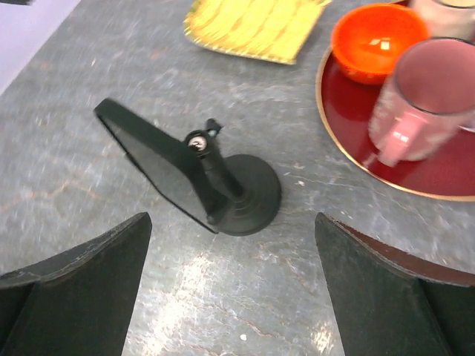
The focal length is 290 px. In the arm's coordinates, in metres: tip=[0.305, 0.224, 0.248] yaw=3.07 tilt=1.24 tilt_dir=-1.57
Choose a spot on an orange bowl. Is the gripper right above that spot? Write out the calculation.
Orange bowl: pixel (369, 37)
Going straight down, the gripper lands at: (273, 260)
Gap right in the picture ≈ 0.151 m
Gap up in the picture ≈ 0.286 m
Picture right, in the arm's axes = (cos(yaw), sin(yaw)) = (cos(3.07), sin(3.07)) = (-0.997, 0.072)
Picture up, in the arm's axes = (-sin(yaw), cos(yaw)) = (-0.072, -0.997)
Move = gap right × picture right + gap up × picture up = 0.151 × (-0.997, 0.072) + 0.286 × (-0.072, -0.997) = (-0.171, -0.274) m
Target = tip + move = (0.305, 0.224) + (-0.171, -0.274) = (0.134, -0.050) m
Length of the move = √((-0.171)² + (-0.274)²) = 0.323 m
Lined up (within 0.02 m)? 0.323 ≥ 0.02, so no
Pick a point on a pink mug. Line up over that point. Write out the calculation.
Pink mug: pixel (442, 103)
Going straight down, the gripper lands at: (273, 260)
Gap right in the picture ≈ 0.194 m
Gap up in the picture ≈ 0.148 m
Picture right, in the arm's axes = (cos(yaw), sin(yaw)) = (cos(3.07), sin(3.07)) = (-0.997, 0.072)
Picture up, in the arm's axes = (-sin(yaw), cos(yaw)) = (-0.072, -0.997)
Move = gap right × picture right + gap up × picture up = 0.194 × (-0.997, 0.072) + 0.148 × (-0.072, -0.997) = (-0.204, -0.134) m
Target = tip + move = (0.305, 0.224) + (-0.204, -0.134) = (0.101, 0.090) m
Length of the move = √((-0.204)² + (-0.134)²) = 0.244 m
Lined up before the move (within 0.02 m)? 0.244 ≥ 0.02, so no
